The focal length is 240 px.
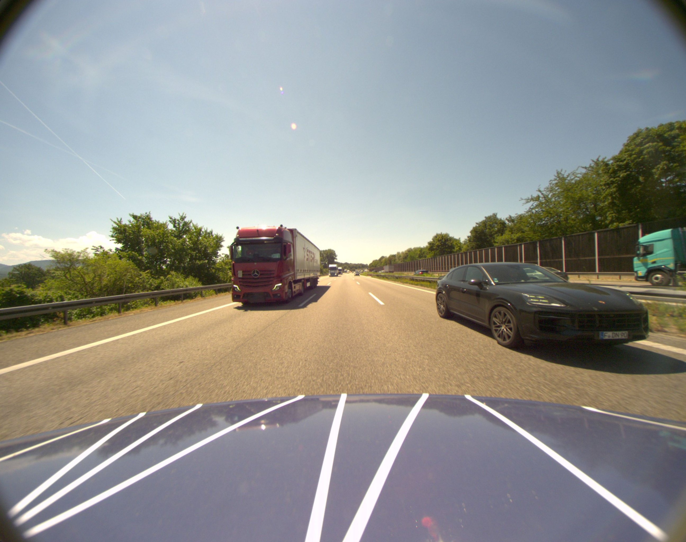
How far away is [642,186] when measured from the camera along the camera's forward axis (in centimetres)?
2127

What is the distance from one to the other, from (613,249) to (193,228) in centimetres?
4582

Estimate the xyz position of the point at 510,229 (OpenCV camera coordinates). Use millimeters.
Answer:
(31650, -8491, 45909)

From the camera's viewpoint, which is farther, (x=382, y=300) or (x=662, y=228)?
(x=662, y=228)

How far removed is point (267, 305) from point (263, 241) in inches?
135

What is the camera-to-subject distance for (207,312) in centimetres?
1089

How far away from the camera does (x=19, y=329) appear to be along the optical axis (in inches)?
368

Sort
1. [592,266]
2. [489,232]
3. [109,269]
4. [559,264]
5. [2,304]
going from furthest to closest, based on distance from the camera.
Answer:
[489,232] → [559,264] → [592,266] → [109,269] → [2,304]

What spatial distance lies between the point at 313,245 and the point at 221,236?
11.7m

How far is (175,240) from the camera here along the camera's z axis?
21508mm

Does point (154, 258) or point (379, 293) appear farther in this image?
point (154, 258)

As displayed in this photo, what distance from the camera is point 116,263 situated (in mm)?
15313

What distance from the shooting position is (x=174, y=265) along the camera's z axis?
2249 centimetres

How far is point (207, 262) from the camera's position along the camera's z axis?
2389 cm

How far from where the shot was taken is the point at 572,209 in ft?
97.2

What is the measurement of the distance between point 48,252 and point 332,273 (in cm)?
6648

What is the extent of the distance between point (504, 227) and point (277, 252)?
5033cm

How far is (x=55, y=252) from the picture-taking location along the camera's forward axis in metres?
12.1

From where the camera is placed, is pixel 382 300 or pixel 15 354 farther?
pixel 382 300

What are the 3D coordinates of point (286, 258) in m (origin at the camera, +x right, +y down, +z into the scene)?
(-2.74, -0.70, 11.38)

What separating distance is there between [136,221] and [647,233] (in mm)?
46376

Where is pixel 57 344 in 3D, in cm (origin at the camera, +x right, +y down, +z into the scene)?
(-752, 185, 632)

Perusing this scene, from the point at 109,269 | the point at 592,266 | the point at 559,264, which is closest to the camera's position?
the point at 109,269
